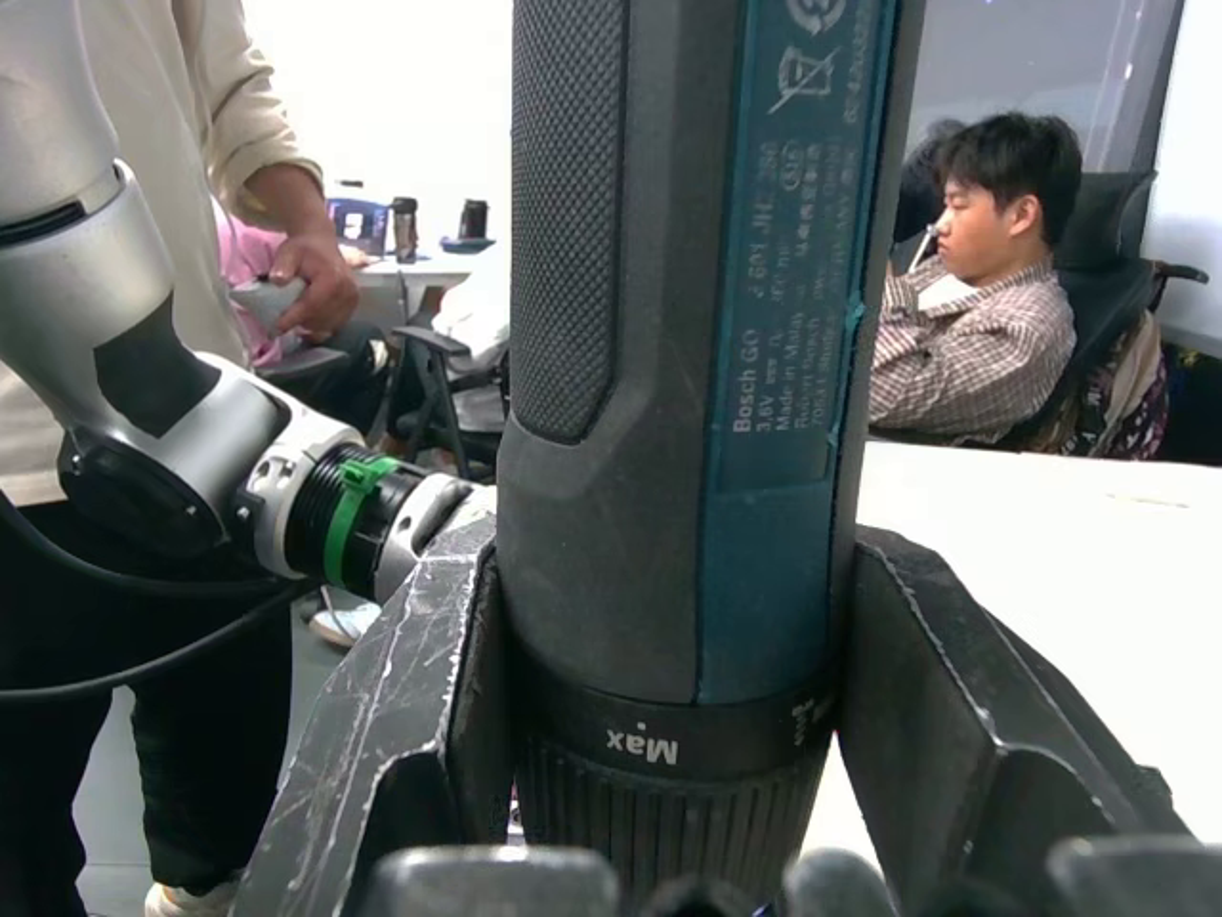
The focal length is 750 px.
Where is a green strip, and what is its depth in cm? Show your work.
Pixel: (358, 476)
Edges: (325, 563), (372, 461)
Size in the image = √((372 - 325)² + (563 - 461)²) = 112 px
Actual size ≈ 4.2 cm
Depth = focal length · actual size / size in the image = 750 · 4.2 / 112 = 28.1 cm
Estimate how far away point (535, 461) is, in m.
0.070
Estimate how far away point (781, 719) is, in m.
0.076
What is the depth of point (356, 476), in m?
0.280
